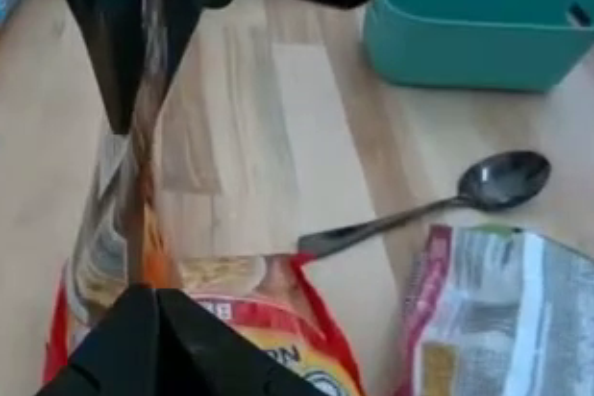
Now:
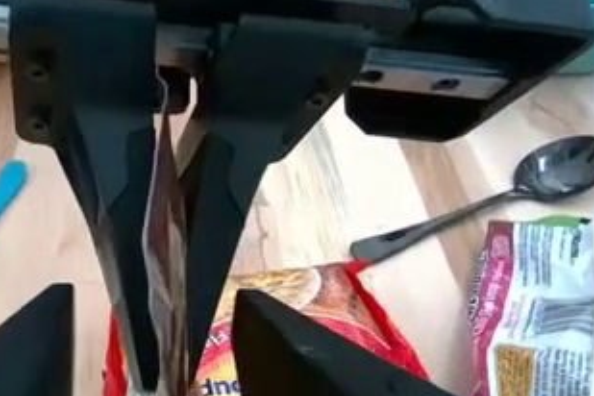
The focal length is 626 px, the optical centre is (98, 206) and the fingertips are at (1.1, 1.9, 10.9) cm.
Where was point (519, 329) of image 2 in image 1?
[448, 328]
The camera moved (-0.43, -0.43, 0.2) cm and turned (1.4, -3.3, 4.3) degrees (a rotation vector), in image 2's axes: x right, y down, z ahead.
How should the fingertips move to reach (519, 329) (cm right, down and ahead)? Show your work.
Match in image 1: (448, 328)
Lens distortion: small, but the parallax is too slight for a reliable depth
Depth by eye: about 27.5 cm
Right of the camera: about 18.7 cm
Down from the camera: about 5.5 cm
From the fingertips = (right, down, depth) - fingertips = (18.7, 5.5, 27.5) - (1.1, 1.9, 10.9) = (17.6, 3.6, 16.6) cm
Between the fingers? no
